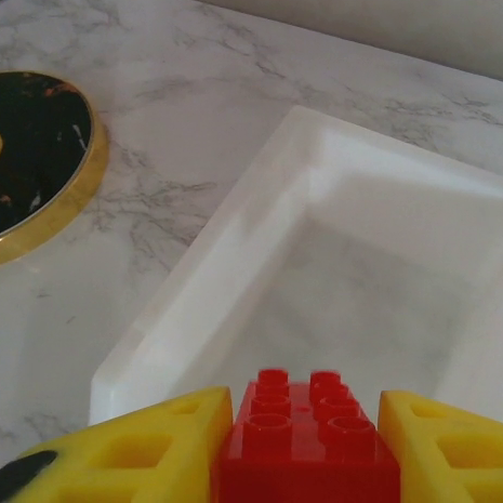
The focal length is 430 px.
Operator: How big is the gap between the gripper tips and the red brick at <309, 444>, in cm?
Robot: ~1.5 centimetres.
